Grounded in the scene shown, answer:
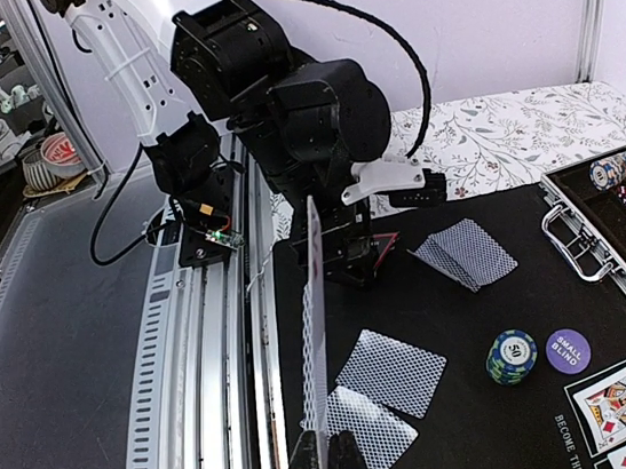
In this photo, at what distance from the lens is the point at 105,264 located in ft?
1.71

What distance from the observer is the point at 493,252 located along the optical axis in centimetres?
39.6

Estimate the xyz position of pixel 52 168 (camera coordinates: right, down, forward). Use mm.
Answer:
(-537, -139, 673)

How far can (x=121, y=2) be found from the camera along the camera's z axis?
263 millimetres

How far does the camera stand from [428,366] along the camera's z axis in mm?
326

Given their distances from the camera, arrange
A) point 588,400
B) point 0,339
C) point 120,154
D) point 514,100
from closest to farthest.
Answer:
point 588,400 → point 0,339 → point 514,100 → point 120,154

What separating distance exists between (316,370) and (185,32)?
235mm

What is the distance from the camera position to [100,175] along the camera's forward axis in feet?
2.25

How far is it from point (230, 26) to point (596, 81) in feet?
2.58

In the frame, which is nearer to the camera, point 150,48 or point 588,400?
point 588,400

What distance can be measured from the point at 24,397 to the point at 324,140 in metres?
0.49

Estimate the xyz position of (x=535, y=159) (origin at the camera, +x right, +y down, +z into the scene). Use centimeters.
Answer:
(31.6, -10.9, 48.8)

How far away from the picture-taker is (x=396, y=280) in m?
0.40

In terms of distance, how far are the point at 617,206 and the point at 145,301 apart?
60.6 centimetres

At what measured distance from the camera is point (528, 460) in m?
0.24

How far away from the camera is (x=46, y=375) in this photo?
40.3 centimetres

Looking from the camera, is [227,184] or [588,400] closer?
[588,400]

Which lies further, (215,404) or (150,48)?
(150,48)

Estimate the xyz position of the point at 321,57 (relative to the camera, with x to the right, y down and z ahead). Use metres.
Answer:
(0.012, -0.303, 0.622)

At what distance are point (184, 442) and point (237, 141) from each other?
0.51 m

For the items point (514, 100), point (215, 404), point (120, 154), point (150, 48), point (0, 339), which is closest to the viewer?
point (215, 404)

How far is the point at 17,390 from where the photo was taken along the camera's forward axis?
0.40m

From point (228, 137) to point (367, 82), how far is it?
503 mm
